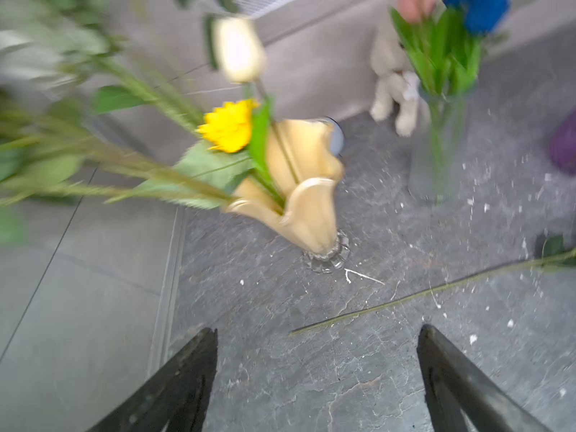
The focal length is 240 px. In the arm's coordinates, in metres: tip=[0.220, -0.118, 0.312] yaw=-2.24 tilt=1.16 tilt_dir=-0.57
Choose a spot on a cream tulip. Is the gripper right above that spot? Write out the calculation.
Cream tulip: pixel (238, 50)
Spot straight below the gripper: (367, 392)
Error right in the image ≈ -0.052 m
Error up in the image ≈ 0.188 m
Image right, in the arm's axes = (cos(yaw), sin(yaw)) = (cos(-2.24), sin(-2.24)) = (-0.620, -0.784)
Image up, in the arm's axes = (-sin(yaw), cos(yaw)) = (0.784, -0.620)
Move = error right × image right + error up × image up = -0.052 × (-0.620, -0.784) + 0.188 × (0.784, -0.620) = (0.180, -0.076) m
New position = tip + move = (0.220, -0.118) + (0.180, -0.076) = (0.400, -0.194) m
Length of the move = √(0.180² + (-0.076)²) = 0.195 m
Lined up (within 0.02 m)? 0.195 ≥ 0.02, so no
